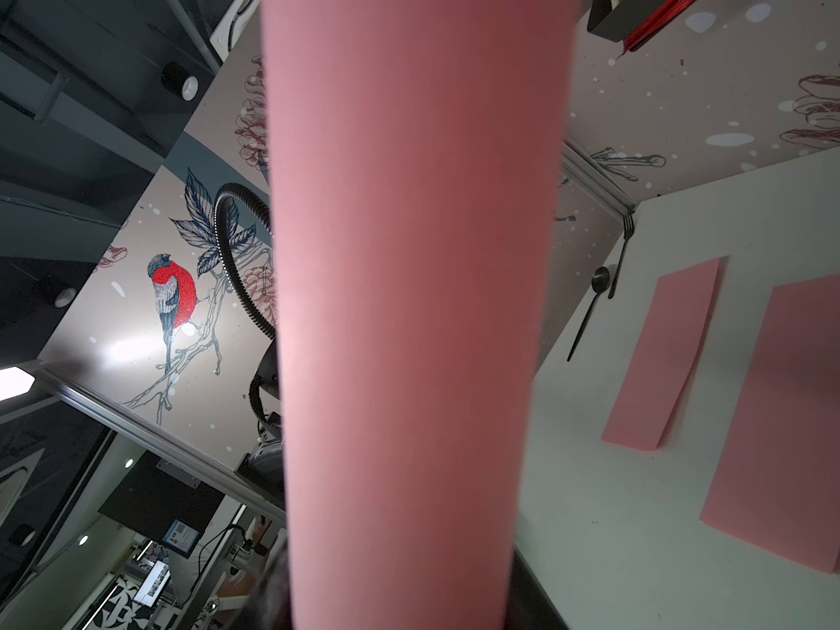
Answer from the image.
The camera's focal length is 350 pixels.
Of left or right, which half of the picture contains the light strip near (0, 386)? left
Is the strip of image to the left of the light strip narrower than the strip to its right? yes
